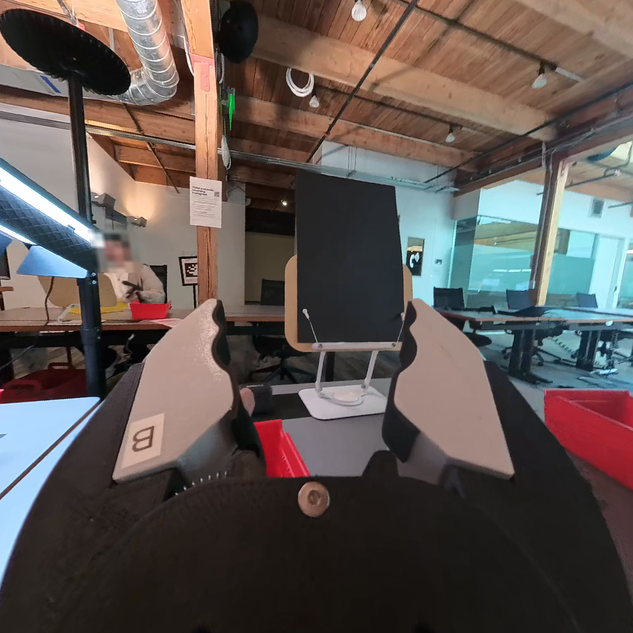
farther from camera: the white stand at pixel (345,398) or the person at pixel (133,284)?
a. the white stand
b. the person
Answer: b
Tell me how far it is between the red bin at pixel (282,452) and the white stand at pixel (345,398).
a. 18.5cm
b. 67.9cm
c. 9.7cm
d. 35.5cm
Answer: d
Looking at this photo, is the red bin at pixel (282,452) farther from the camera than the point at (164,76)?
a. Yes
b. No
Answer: b
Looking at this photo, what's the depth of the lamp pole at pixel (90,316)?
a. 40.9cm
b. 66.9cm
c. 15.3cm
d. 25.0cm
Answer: b
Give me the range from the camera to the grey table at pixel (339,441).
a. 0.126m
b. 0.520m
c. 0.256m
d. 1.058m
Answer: b
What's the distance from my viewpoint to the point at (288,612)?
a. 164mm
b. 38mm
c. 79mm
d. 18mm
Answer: b
